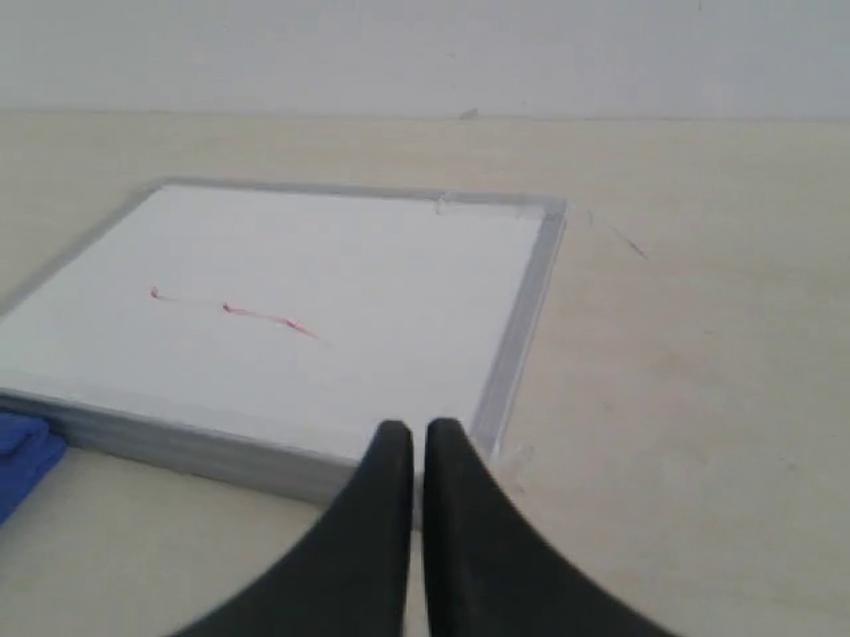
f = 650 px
How far in front of the end effector tip, along its axis, is the whiteboard at column 334, row 292? Use a full sentence. The whiteboard at column 334, row 292 lies ahead of the gripper tips, along the gripper axis, by 13.5 inches.
State whether the whiteboard at column 334, row 292 appears left or right of the gripper. Use a full sentence. Relative to the end effector, the whiteboard at column 334, row 292 falls on the left.
